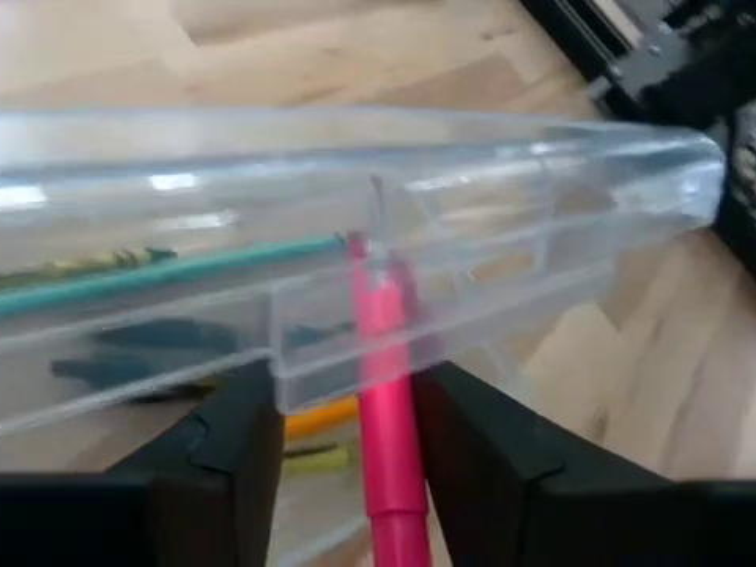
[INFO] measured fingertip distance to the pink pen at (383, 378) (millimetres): 21
